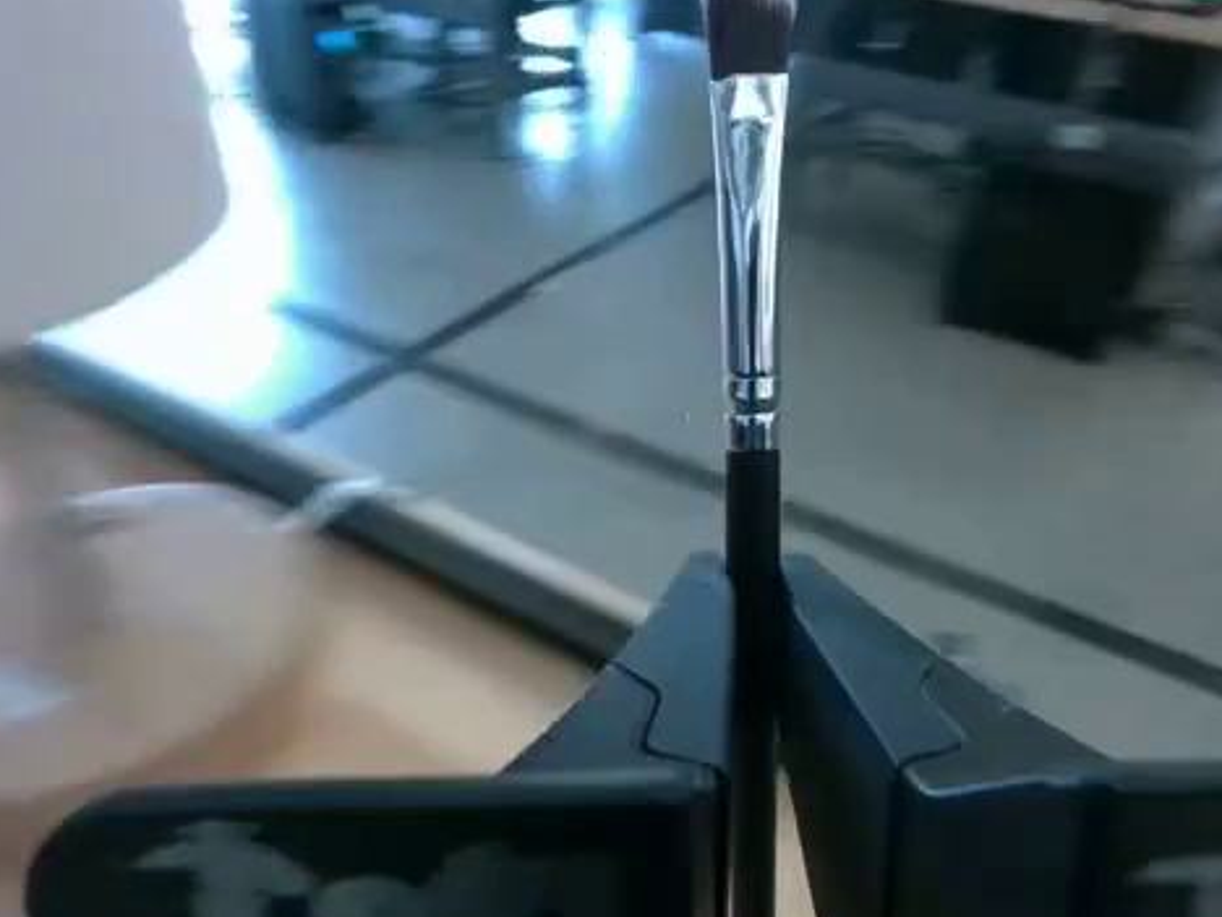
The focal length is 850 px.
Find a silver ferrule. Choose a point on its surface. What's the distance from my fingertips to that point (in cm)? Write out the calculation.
Where the fingertips would meet: pixel (767, 596), depth ≈ 10.9 cm
Silver ferrule: pixel (750, 95), depth ≈ 9.0 cm
Forward = object depth − fingertip depth = 9.0 − 10.9 = -1.9 cm
Right of the fingertips ≈ -0.4 cm
Down from the fingertips ≈ -5.6 cm
Distance = √(forward² + right² + down²) = √((-1.9)² + (-0.4)² + (-5.6)²) = 5.9 cm
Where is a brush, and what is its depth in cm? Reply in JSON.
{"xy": [737, 176], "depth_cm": 9.3}
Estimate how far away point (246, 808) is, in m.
0.034
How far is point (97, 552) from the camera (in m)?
0.305
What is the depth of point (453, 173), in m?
3.098
